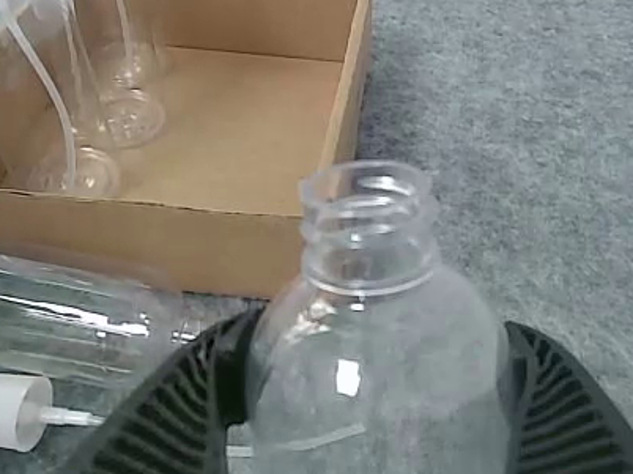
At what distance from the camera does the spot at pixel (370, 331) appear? 4.5 in
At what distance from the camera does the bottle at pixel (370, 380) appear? 4.5 in
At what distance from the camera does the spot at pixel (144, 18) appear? 12.5 in
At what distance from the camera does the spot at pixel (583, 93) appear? 13.2 in
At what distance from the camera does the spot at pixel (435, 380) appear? 4.4 in
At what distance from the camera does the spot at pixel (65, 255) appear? 10.4 in
